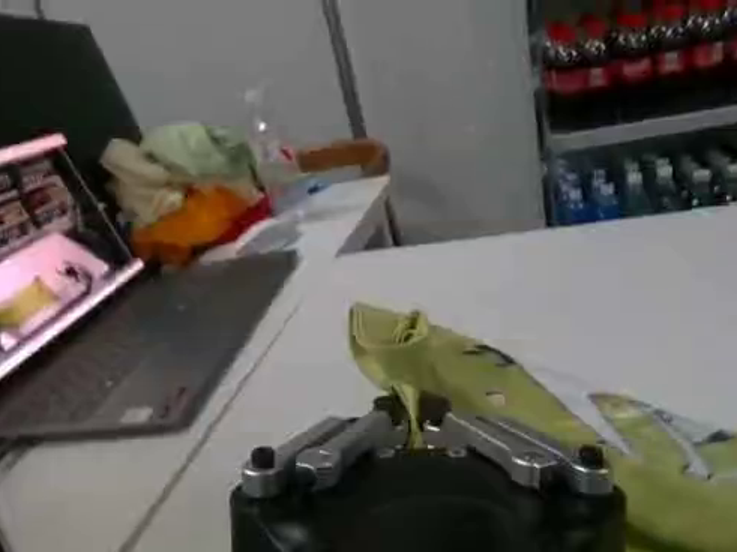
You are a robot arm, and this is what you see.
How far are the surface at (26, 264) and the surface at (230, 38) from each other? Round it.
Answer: 157 centimetres
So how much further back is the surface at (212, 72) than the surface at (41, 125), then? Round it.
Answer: 120 centimetres
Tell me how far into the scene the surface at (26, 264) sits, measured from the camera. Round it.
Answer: 60 centimetres
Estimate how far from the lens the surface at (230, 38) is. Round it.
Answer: 189 centimetres
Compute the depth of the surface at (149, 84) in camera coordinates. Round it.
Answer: 206 centimetres
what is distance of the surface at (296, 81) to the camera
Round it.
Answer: 189 centimetres
